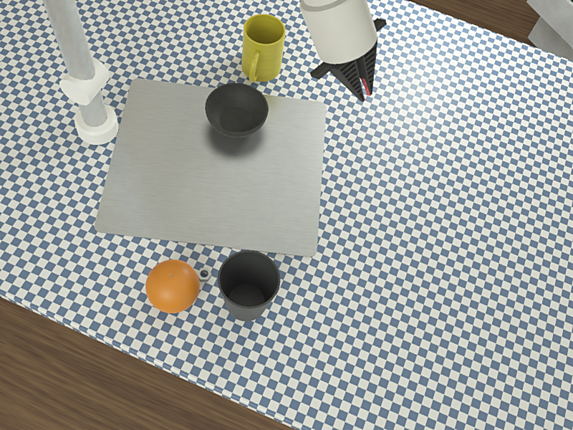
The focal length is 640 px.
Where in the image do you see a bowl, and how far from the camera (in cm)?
[236, 110], 113.6 cm

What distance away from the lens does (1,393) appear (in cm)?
157.0

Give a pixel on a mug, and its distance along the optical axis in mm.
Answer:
[262,54], 1116 mm

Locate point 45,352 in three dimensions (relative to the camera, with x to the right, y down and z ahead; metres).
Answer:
(-0.617, 0.351, 1.629)

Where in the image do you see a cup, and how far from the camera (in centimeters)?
[248,284], 98.3 centimeters

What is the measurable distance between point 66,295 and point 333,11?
1.936 ft

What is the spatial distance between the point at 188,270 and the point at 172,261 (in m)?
0.028

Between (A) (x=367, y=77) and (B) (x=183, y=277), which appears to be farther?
(B) (x=183, y=277)

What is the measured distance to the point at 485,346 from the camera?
3.207 feet

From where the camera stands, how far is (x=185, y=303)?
2.994 ft

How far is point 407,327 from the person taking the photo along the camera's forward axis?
3.215 feet

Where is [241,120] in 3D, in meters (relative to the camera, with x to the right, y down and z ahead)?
(-0.079, -0.167, 1.126)

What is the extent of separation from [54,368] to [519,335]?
45.44 inches

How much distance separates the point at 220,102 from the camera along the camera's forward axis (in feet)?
3.700

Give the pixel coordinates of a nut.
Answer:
(203, 271)

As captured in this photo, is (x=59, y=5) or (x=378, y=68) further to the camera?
(x=378, y=68)

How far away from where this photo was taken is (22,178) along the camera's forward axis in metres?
1.036

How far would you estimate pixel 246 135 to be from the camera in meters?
1.078

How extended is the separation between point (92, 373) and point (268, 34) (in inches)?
38.38

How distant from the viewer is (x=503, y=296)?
1.021 m

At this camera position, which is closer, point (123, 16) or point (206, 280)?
point (206, 280)
